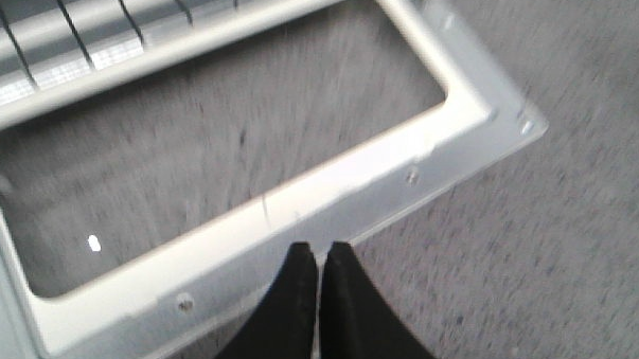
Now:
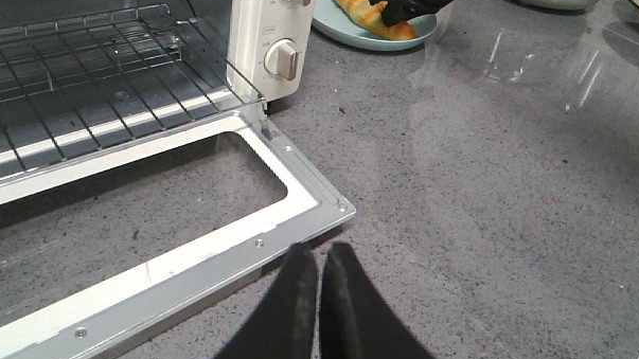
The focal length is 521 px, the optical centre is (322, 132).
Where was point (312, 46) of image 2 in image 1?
out of view
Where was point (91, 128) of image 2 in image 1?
out of view
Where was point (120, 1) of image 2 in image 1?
out of view
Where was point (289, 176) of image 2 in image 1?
[451, 66]
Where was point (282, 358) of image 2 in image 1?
on the gripper
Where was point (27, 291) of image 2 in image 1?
[113, 213]
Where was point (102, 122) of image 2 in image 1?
out of view
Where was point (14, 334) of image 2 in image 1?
[100, 299]
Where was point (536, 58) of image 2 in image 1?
out of view
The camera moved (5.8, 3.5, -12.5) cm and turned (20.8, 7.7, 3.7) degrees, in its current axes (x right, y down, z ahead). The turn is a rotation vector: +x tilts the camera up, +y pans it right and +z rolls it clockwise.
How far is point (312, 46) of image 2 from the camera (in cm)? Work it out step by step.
Same point in image 1: out of view, so can't triangulate
Estimated depth ≈ 65.9 cm
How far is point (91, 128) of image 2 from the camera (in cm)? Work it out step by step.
Same point in image 1: out of view, so can't triangulate
Estimated depth ≈ 41.4 cm
